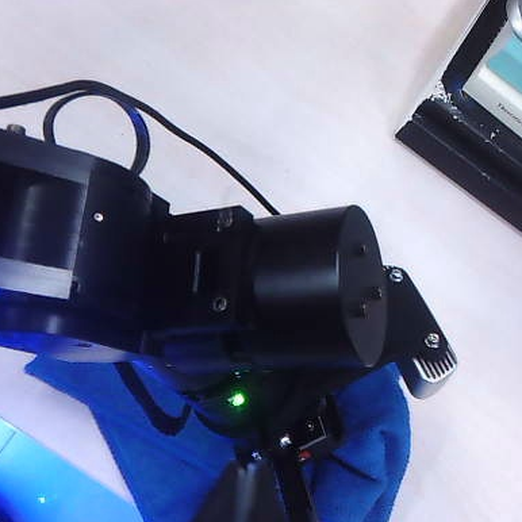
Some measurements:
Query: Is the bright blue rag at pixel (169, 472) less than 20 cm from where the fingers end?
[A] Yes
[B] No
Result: B
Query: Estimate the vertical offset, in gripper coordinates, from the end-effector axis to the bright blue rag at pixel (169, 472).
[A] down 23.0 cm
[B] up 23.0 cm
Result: A
